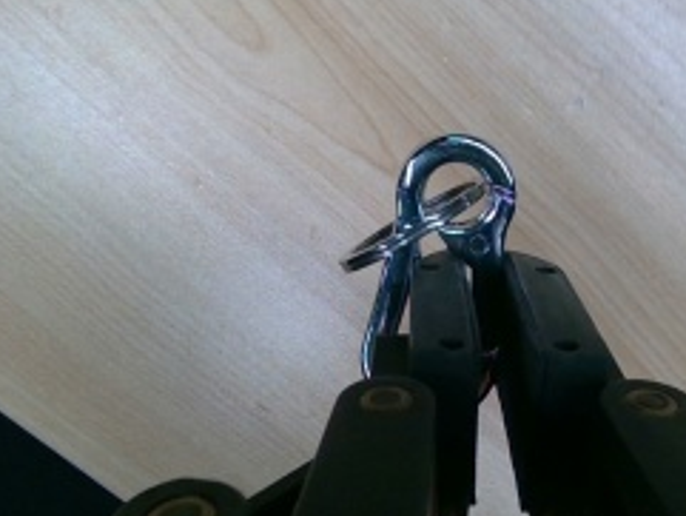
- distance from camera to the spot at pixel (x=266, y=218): 7 inches
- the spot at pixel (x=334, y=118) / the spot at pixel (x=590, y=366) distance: 5 inches
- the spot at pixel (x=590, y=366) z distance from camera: 3 inches
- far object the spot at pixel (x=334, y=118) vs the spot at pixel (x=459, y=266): The spot at pixel (x=334, y=118)
